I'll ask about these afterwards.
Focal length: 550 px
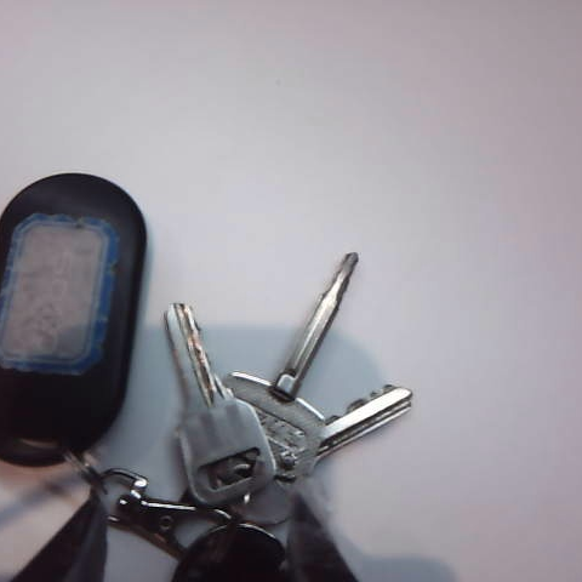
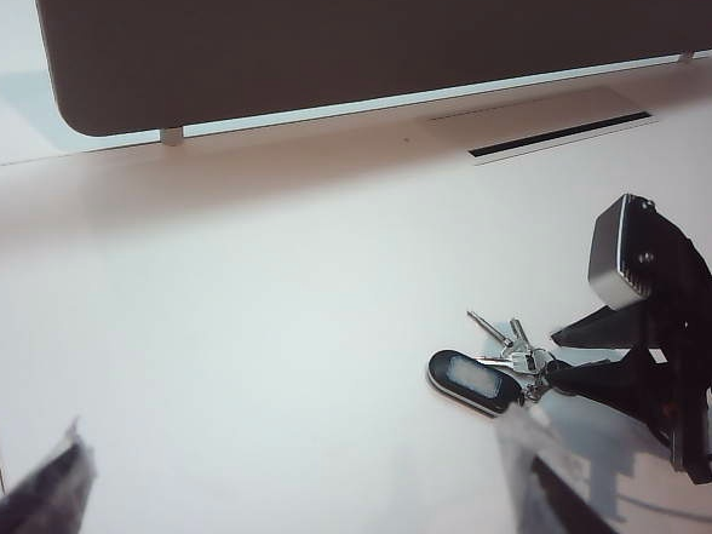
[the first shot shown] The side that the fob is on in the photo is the left.
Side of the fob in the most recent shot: right.
